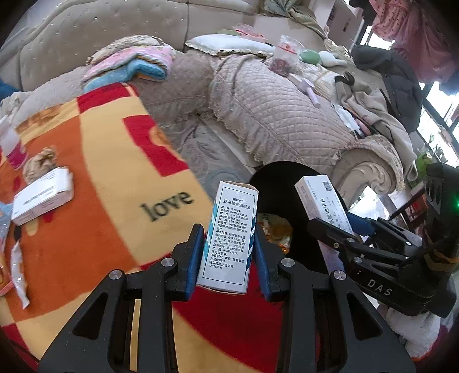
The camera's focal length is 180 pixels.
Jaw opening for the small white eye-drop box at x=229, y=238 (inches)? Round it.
1 in or so.
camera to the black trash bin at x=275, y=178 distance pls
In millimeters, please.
Roughly 316 mm from the viewpoint.
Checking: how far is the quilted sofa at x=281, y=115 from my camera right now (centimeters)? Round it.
69 cm from the camera.
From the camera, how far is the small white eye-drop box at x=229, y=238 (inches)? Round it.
Somewhere near 4 in.
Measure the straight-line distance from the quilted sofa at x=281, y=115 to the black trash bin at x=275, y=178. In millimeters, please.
Estimated: 497 mm.
